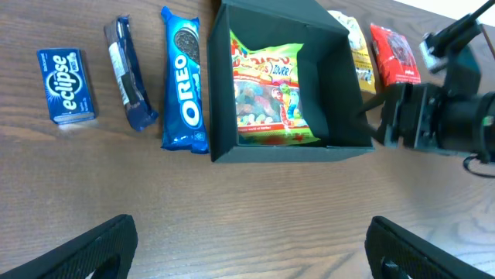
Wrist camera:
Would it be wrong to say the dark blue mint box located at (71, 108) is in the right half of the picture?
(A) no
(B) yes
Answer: B
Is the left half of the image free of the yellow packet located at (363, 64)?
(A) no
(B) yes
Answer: B
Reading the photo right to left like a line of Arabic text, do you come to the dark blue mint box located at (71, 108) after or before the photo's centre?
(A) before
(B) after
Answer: B
